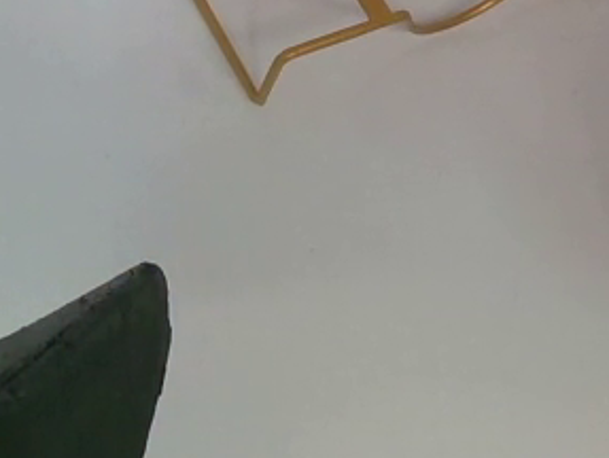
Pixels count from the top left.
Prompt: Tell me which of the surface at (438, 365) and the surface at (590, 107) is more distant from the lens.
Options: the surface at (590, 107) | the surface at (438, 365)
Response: the surface at (590, 107)

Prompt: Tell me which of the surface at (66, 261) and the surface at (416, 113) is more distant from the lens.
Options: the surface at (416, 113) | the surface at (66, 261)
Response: the surface at (416, 113)

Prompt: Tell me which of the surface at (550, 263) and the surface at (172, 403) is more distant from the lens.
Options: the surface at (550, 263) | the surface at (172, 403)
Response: the surface at (550, 263)

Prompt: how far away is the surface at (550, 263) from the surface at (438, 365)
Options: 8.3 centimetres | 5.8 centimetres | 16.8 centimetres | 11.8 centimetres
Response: 8.3 centimetres

